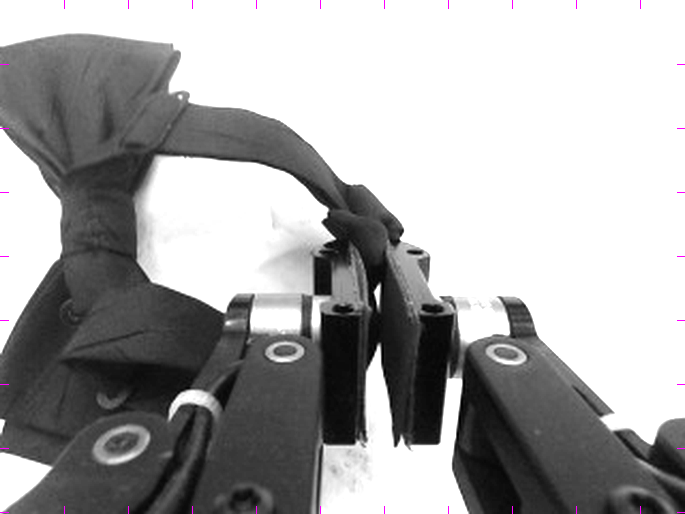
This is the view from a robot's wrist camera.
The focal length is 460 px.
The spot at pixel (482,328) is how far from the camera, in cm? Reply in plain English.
The camera is 7.8 centimeters from the spot at pixel (482,328).
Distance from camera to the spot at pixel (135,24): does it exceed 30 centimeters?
No
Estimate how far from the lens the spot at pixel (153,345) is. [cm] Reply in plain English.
Around 8.6 centimeters.
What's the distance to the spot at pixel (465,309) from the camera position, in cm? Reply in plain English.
The depth is 8.0 centimeters.
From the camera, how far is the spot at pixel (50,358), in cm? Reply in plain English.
About 9.1 centimeters from the camera.
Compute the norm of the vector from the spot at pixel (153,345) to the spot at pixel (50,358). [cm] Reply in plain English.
Just about 2.4 centimeters.
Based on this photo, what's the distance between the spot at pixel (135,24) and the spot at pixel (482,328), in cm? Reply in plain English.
13.5 centimeters or so.
